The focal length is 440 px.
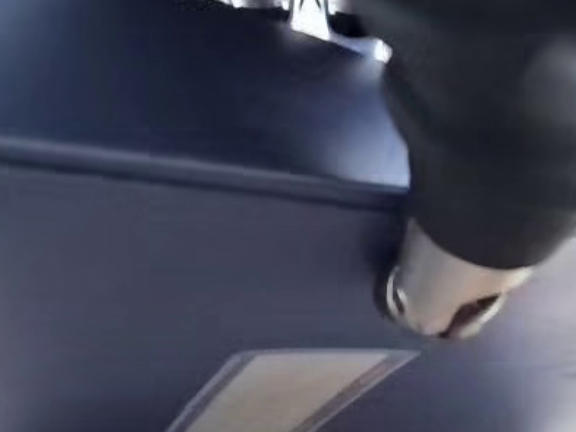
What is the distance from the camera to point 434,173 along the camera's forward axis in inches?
2.66

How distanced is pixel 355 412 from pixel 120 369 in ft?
0.244

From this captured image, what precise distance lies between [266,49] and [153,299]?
0.184 feet

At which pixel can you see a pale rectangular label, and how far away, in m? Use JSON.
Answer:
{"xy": [288, 393], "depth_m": 0.131}

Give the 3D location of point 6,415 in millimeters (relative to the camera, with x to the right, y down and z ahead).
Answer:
(-75, 54, 132)

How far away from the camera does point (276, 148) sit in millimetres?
78

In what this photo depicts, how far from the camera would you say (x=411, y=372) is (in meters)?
0.130

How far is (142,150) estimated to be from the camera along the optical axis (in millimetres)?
71

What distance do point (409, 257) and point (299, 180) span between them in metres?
0.027

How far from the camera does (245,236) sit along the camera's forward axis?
0.286 ft

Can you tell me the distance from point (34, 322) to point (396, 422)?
4.68 inches

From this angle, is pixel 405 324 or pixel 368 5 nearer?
pixel 368 5

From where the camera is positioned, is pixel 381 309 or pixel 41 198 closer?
pixel 41 198

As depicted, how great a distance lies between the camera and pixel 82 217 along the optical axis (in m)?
0.079

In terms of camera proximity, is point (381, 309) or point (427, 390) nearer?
point (381, 309)

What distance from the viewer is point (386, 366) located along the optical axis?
125mm

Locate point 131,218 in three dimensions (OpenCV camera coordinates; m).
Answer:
(-0.027, 0.000, 0.080)

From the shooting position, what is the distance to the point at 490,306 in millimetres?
86
